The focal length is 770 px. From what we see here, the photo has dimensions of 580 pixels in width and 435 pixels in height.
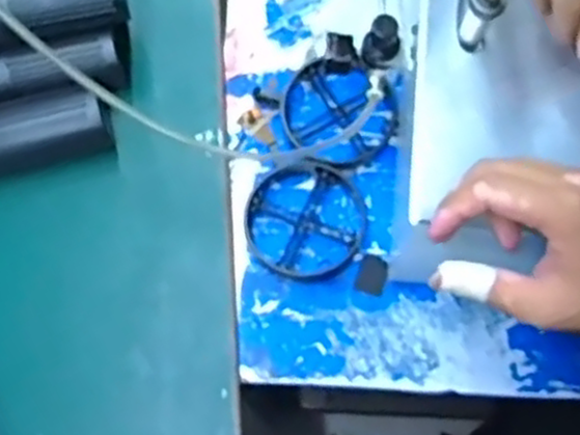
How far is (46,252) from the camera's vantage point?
0.645 meters

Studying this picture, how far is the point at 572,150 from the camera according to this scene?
0.503 meters

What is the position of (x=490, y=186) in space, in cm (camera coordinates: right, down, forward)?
(11.2, -1.7, 42.7)

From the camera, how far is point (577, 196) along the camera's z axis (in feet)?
1.379

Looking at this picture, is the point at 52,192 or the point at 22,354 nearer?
the point at 22,354

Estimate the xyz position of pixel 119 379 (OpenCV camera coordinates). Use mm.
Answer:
(-132, 126, 601)

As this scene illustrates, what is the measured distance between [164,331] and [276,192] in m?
0.151

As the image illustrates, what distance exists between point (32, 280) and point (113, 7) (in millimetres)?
230

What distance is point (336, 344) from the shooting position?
0.618 metres

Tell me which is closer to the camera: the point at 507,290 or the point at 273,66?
the point at 507,290

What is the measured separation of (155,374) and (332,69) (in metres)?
0.271

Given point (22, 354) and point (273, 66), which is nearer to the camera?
point (22, 354)

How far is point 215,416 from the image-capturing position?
0.586 metres

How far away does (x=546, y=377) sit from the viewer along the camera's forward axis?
1.997ft

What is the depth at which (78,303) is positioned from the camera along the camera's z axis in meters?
0.628

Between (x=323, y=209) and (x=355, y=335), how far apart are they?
112 mm

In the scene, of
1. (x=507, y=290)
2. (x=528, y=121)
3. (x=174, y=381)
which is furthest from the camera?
(x=174, y=381)

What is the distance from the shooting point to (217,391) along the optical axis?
1.933ft

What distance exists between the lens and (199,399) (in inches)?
23.26

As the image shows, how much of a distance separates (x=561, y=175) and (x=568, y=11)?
111 millimetres

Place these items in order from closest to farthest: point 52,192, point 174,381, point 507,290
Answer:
point 507,290 < point 174,381 < point 52,192

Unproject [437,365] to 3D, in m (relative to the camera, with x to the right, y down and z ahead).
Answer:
(0.118, 0.119, 0.613)

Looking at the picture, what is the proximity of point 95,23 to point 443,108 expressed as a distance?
28.2 cm
